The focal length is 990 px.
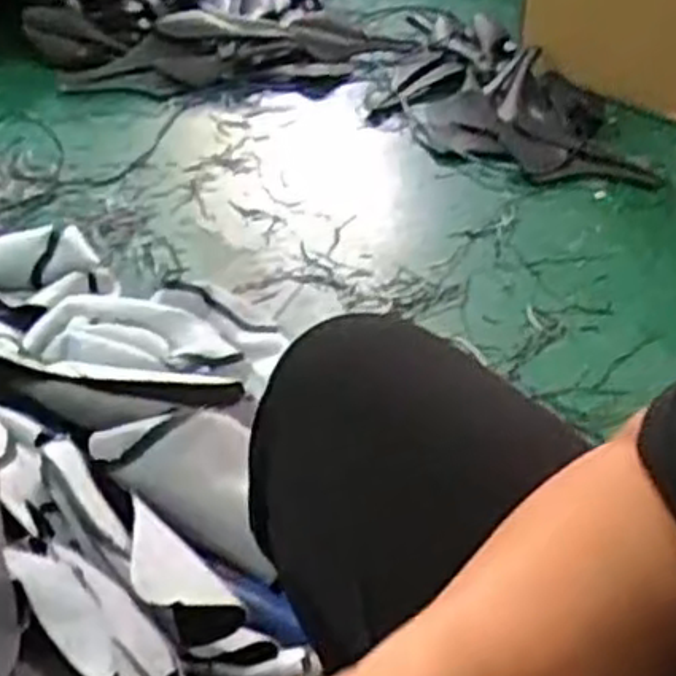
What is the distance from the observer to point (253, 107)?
158.8 centimetres

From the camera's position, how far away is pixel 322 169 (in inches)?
58.30

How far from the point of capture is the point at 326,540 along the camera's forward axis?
1.822 feet

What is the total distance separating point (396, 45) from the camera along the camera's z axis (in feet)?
5.759

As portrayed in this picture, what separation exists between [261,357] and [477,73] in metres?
0.759

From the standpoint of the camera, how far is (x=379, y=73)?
1681 millimetres

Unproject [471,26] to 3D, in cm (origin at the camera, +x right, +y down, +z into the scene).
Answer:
(25.1, -58.7, 183.0)

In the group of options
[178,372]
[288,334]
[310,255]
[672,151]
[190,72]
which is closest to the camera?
[178,372]

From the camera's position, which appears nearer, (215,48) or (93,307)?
(93,307)

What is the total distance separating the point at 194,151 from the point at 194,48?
0.276 meters

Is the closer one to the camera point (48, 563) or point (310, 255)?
point (48, 563)

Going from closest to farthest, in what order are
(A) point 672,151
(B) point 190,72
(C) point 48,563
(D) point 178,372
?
(C) point 48,563
(D) point 178,372
(A) point 672,151
(B) point 190,72

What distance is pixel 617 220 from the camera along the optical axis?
1.365 metres

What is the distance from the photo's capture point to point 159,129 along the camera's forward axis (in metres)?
1.558

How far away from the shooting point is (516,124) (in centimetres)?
154.3

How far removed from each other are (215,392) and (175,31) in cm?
86.2

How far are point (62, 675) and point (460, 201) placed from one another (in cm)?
92.7

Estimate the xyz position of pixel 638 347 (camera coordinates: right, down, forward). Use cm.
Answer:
(36.0, 1.0, 118.9)

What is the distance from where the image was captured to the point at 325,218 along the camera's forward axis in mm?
1396

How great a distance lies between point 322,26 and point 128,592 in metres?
1.263

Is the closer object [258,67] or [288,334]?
[288,334]

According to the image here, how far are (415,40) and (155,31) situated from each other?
471 mm

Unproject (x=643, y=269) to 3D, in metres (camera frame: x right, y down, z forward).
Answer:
(0.396, -0.090, 1.282)
